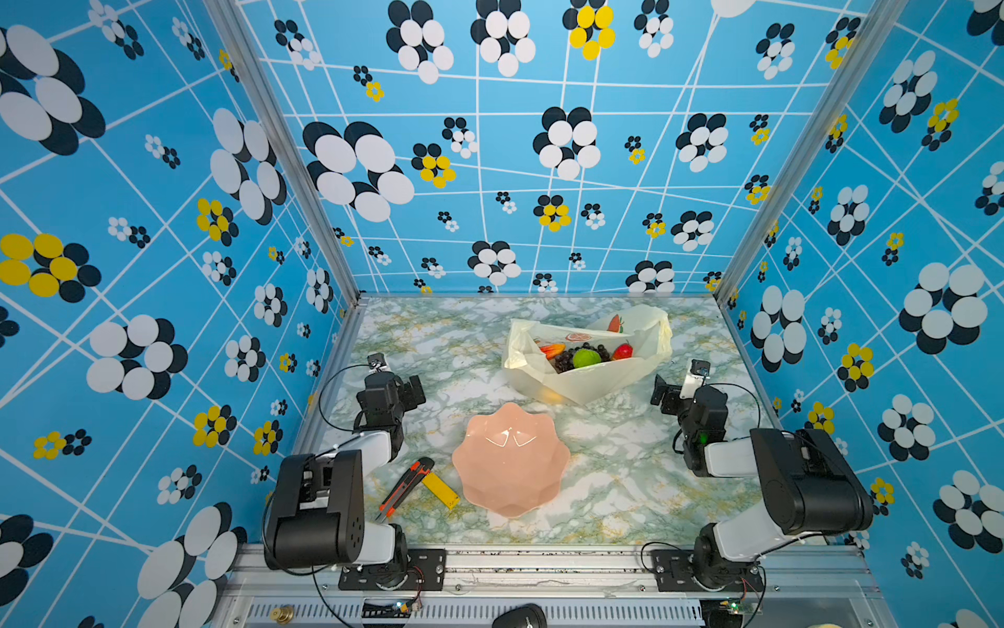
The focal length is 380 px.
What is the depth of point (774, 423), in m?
0.999
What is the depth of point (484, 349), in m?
1.091
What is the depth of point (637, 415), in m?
0.966
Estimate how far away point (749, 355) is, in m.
1.129
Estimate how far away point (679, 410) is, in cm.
83.4
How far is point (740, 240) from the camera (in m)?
1.106
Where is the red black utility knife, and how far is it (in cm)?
(422, 467), 87.4 cm
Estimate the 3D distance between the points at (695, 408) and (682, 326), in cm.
46.1
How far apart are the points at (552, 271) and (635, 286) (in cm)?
27.3
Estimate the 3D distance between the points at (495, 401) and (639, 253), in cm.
61.0
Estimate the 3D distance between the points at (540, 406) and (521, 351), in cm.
30.0
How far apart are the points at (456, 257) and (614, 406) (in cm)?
62.5
